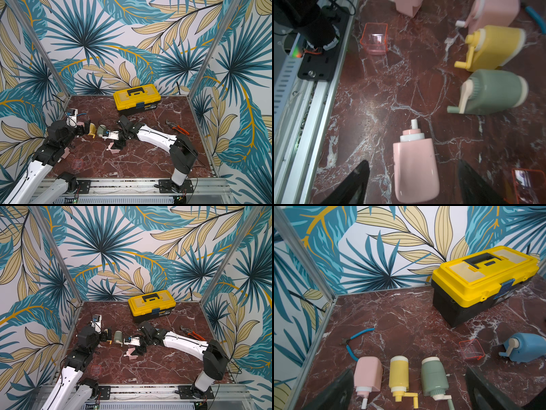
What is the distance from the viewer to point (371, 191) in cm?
20.2

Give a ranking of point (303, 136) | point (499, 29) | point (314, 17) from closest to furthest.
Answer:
point (499, 29) → point (314, 17) → point (303, 136)

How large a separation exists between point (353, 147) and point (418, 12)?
34.5cm

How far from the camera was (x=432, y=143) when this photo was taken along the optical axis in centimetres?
15.0

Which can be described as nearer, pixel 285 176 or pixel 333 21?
pixel 285 176

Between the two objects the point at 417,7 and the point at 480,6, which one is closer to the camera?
the point at 480,6

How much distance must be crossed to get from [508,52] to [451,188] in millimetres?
238

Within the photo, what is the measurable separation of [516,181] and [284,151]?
425mm

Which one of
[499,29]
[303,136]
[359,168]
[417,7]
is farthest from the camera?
[417,7]

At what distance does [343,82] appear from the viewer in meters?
0.258

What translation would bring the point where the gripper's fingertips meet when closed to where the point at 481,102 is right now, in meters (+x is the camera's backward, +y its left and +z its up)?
(-0.071, -0.102, 0.049)

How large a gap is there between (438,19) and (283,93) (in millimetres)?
395

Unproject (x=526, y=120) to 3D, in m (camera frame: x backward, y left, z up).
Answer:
(-0.226, -0.237, -0.034)

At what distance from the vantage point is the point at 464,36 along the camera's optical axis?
284 mm

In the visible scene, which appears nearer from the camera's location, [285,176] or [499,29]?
[499,29]

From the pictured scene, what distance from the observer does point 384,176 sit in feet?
0.681

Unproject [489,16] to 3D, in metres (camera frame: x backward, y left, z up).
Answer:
(-0.216, -0.154, 0.155)

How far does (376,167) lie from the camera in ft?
0.695

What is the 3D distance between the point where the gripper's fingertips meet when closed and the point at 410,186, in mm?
56

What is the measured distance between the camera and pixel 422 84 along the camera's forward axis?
0.252 metres

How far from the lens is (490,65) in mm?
225

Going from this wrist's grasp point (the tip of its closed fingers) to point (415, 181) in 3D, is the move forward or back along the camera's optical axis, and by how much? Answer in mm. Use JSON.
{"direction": "forward", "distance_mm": 39}

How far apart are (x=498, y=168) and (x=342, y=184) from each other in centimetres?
25.0

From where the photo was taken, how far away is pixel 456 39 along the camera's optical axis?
0.282 metres

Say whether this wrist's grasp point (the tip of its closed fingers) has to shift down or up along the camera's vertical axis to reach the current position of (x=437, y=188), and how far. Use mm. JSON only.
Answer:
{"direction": "down", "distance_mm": 45}

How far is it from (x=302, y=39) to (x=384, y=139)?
0.309 meters

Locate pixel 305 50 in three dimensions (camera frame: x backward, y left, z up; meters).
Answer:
(-0.266, 0.237, 0.111)
